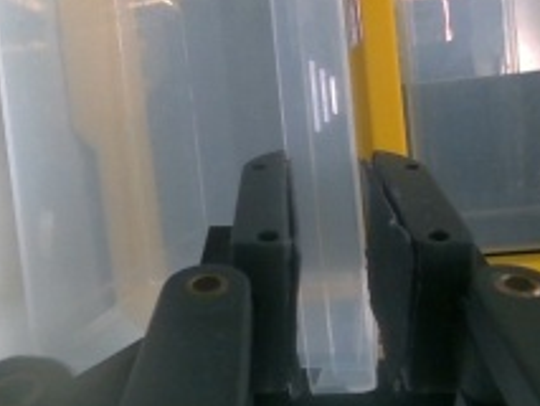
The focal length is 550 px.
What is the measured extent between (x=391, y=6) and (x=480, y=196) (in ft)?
0.24

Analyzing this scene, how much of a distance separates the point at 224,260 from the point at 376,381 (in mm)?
32

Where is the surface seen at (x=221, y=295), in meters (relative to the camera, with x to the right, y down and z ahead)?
(-0.006, 0.012, 0.070)

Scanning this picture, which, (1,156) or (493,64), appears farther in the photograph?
(493,64)

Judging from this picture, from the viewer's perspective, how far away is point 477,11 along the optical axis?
0.608ft

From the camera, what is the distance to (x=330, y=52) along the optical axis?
0.269 feet

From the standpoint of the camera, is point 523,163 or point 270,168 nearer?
point 270,168

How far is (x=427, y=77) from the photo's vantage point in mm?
191

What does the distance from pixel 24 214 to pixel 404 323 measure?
0.12 m

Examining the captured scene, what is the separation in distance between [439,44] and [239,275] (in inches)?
5.76

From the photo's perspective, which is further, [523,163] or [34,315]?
[523,163]

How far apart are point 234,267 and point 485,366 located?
0.04 m

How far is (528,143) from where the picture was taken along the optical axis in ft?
0.62

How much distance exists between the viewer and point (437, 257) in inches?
2.94

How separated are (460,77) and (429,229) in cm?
12.9

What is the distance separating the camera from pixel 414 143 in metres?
0.19

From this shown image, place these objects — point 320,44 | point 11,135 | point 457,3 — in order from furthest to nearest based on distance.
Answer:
point 457,3 > point 11,135 > point 320,44

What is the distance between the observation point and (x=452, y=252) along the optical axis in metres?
0.07

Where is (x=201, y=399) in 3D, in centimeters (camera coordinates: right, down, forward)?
(-0.6, 1.9, 5.4)

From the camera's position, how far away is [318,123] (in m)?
0.08

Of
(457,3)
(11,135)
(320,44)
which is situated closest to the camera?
(320,44)

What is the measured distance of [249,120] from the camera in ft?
0.58

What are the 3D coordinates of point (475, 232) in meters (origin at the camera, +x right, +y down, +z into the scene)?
(0.073, 0.010, 0.196)
